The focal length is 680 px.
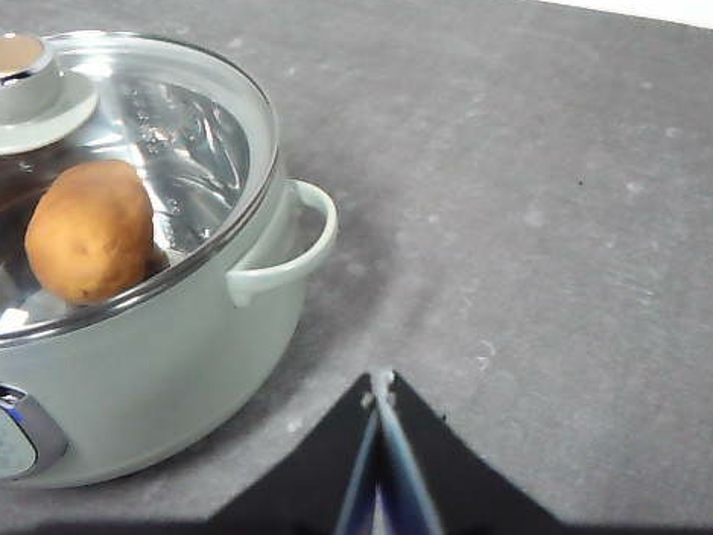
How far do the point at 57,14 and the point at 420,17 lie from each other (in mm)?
392

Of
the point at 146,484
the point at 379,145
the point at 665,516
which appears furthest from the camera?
the point at 379,145

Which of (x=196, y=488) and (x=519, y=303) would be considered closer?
(x=196, y=488)

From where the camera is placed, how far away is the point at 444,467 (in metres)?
0.092

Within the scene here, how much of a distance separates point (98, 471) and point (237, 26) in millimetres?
518

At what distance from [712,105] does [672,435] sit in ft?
1.118

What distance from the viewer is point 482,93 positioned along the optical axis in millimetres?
616

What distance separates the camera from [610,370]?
0.409 meters

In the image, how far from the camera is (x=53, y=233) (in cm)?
36.4

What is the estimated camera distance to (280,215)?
342mm

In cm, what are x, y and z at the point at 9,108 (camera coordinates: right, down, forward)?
(-15.2, -7.0, 30.6)

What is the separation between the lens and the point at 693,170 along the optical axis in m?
0.529

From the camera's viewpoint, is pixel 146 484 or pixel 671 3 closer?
pixel 146 484

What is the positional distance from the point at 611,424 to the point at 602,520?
57 millimetres

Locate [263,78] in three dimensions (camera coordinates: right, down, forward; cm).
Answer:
(-8.7, -17.9, 64.8)

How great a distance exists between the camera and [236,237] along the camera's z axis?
313mm

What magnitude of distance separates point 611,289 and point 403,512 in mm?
390

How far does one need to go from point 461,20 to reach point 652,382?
0.454 meters

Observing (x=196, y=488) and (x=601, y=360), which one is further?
(x=601, y=360)

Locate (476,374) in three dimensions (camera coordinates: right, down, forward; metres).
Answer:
(0.073, 0.065, 0.412)

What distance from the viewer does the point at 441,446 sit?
9.8cm

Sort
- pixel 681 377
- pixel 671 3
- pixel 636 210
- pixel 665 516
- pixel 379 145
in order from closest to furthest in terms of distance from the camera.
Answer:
pixel 665 516 → pixel 681 377 → pixel 636 210 → pixel 379 145 → pixel 671 3

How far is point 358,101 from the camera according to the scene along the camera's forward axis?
2.022 ft
